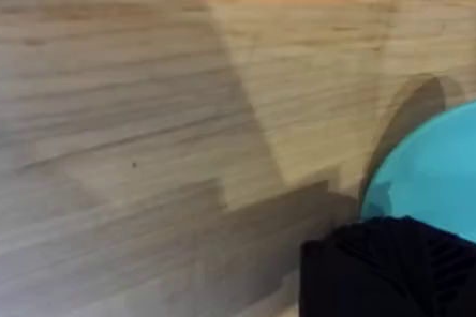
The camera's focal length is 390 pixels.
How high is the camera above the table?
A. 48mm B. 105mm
B.

